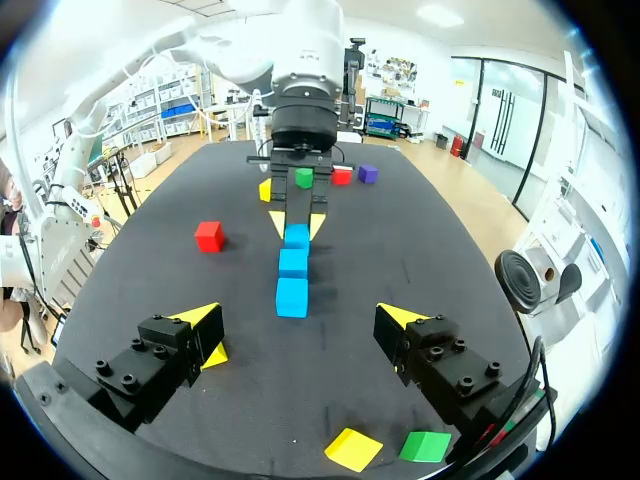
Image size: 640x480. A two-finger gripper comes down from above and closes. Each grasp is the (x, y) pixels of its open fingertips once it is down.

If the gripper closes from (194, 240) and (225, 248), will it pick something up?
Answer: Yes

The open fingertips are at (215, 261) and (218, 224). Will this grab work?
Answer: Yes

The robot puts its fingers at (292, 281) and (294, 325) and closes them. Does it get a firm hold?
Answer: Yes

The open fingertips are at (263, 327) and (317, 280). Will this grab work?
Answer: Yes

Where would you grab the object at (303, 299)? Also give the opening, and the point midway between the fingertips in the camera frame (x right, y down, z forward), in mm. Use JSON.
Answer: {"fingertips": [[268, 300], [315, 303]], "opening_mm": 50, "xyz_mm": [-14, 73, 212]}

